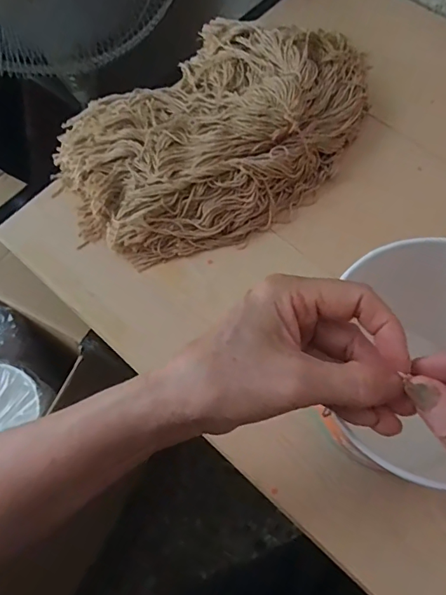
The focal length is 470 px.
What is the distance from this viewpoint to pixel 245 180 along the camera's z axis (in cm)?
46.1

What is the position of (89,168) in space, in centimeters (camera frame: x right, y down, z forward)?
(-13.7, -13.3, 48.4)

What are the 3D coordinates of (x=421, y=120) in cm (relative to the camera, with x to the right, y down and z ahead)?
(23.0, -20.5, 54.6)

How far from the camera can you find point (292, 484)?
0.400 m

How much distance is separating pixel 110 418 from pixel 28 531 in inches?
4.12

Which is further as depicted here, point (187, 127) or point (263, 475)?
point (187, 127)

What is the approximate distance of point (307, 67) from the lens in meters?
0.493

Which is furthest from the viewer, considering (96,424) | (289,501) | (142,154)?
(142,154)

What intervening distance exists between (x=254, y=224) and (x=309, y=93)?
14.8cm

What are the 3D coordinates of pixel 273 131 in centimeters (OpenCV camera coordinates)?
(4.9, -16.2, 46.0)

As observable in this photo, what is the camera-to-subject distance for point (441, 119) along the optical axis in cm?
54.6

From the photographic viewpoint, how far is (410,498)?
0.381 meters

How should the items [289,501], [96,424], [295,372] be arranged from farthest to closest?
1. [289,501]
2. [96,424]
3. [295,372]

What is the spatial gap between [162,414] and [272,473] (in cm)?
19.8

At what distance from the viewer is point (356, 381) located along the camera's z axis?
0.756 feet

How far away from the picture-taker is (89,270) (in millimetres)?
479

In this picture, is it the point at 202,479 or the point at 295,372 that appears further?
the point at 202,479

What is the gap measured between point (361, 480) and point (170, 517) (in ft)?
2.500

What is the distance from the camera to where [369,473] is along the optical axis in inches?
15.59

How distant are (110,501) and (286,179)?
1.929ft

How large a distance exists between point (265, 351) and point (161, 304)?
264 millimetres

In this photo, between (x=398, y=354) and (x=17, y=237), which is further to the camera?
(x=17, y=237)

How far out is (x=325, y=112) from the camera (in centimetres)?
49.9
